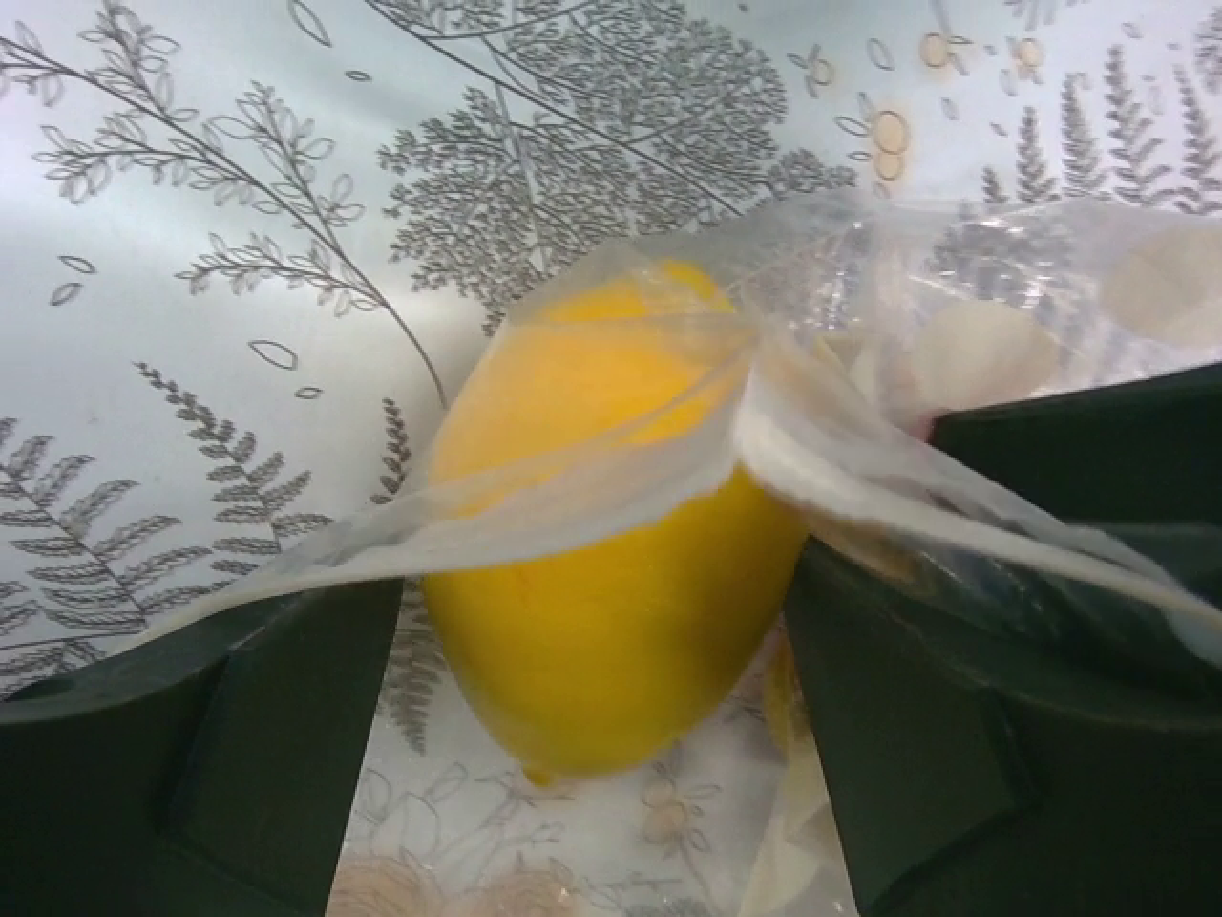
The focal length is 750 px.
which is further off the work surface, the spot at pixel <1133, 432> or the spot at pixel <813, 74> The spot at pixel <1133, 432>.
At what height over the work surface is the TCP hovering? 2.1 centimeters.
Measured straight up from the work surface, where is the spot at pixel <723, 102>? 0.0 centimeters.
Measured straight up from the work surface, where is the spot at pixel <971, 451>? 4.2 centimeters.
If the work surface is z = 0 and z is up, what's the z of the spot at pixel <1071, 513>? 6.1 centimeters.
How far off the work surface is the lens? 15.4 centimeters.
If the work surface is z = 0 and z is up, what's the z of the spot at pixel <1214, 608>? 11.2 centimeters.
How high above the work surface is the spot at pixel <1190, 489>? 8.1 centimeters.
